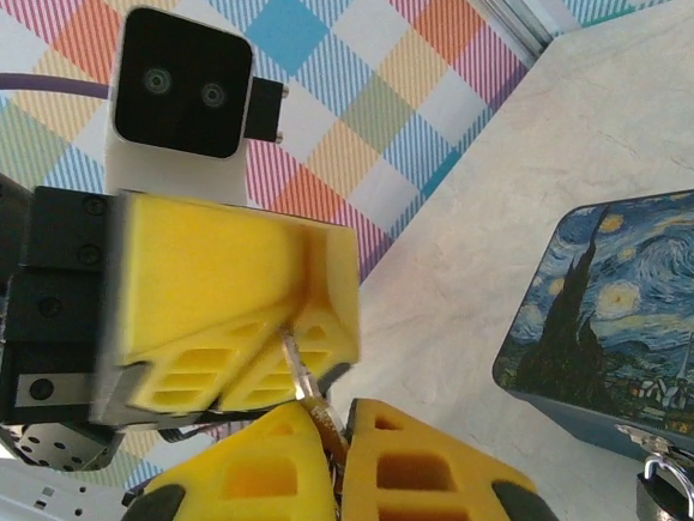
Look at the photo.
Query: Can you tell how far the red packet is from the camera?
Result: Not in this picture.
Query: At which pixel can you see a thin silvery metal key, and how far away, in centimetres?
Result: 299,367, 8.8 centimeters
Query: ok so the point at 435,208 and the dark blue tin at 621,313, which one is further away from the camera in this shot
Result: The point at 435,208.
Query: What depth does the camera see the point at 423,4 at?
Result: 69.6 centimeters.
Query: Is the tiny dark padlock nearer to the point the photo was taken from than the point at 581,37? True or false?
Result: True.
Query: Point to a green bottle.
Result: Green bottle not found.
